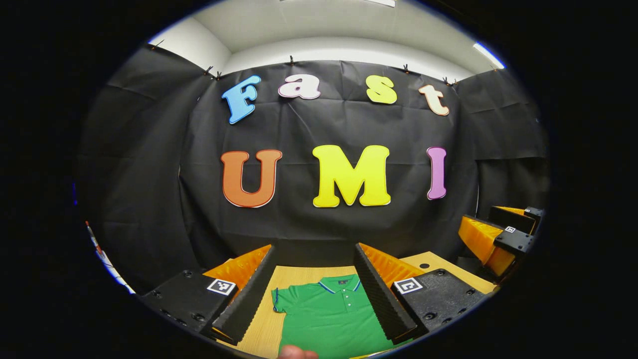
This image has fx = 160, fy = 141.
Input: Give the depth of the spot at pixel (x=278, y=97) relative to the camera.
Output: 68.0 cm
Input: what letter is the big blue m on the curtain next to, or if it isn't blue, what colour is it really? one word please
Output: yellow
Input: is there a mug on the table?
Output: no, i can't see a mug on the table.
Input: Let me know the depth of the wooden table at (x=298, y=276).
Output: 54.0 cm
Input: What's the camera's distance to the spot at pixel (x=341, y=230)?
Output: 63.0 cm
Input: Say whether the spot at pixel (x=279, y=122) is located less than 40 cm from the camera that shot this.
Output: no
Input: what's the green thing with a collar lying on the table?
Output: a polo shirt
